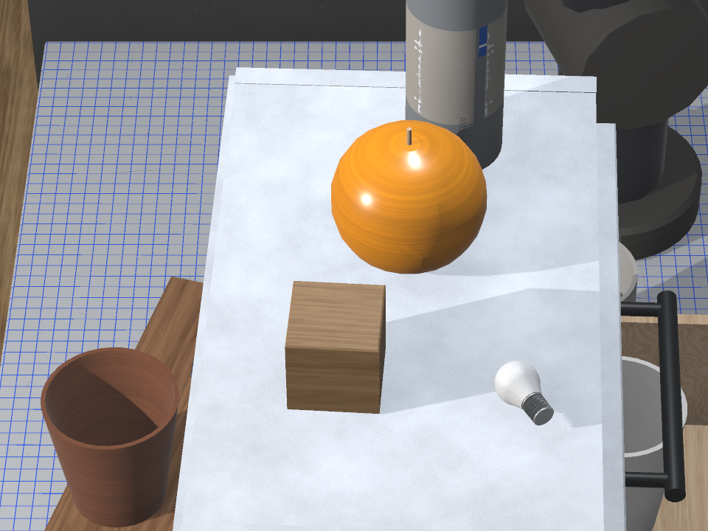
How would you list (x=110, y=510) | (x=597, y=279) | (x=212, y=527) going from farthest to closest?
(x=110, y=510), (x=597, y=279), (x=212, y=527)

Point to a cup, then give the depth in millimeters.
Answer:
(108,416), 1875 millimeters

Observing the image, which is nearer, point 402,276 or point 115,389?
point 402,276

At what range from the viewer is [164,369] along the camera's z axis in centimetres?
183.0

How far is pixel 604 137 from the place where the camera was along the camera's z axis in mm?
1553

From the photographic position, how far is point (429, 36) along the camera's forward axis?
1.440 m

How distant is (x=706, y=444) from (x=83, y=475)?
408 mm

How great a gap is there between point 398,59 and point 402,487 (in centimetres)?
89.0

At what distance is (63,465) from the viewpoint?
1828 millimetres

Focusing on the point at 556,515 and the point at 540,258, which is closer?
the point at 556,515

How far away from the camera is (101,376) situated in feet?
6.084

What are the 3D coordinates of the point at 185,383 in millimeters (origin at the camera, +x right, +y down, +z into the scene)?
(-118, 83, 1950)

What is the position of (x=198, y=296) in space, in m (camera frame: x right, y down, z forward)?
(-0.113, 0.023, 2.010)

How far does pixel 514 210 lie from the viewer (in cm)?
148.9

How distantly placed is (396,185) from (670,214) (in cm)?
65.0

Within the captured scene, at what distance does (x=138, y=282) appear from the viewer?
2.023 m

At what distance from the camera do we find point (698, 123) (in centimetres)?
214.1

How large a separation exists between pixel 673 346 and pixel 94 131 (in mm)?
749
